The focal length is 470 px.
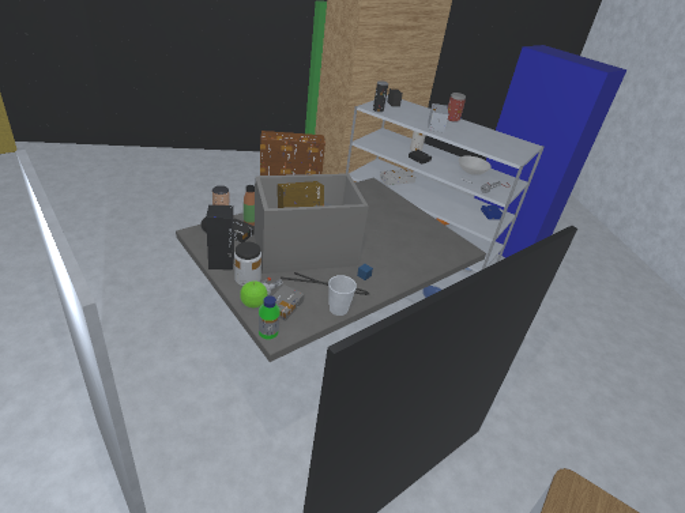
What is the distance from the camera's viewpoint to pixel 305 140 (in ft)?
4.692

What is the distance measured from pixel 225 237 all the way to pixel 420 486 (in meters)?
1.155

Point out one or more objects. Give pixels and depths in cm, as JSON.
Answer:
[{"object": "bottle", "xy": [268, 319], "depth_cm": 114.4}, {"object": "cup", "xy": [341, 300], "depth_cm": 123.9}, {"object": "box", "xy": [219, 236], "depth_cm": 130.1}]

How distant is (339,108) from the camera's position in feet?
9.184

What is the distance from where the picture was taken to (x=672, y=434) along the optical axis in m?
2.051

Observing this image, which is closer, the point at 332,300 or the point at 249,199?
the point at 332,300

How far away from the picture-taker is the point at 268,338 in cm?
118.5

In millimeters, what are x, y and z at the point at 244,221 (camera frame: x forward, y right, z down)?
(1565, -335, -121)

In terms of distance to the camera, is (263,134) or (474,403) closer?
(263,134)

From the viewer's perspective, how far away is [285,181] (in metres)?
1.427

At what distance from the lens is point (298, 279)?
1.374m

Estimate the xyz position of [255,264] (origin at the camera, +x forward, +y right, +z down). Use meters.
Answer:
(1.288, -0.244, 0.021)

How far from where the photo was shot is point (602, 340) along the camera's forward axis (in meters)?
2.462

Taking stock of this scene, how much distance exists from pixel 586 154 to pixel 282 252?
1970 mm

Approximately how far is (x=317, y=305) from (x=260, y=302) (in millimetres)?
163

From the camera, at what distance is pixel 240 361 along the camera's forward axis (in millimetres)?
2071

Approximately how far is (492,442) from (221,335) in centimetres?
124.8
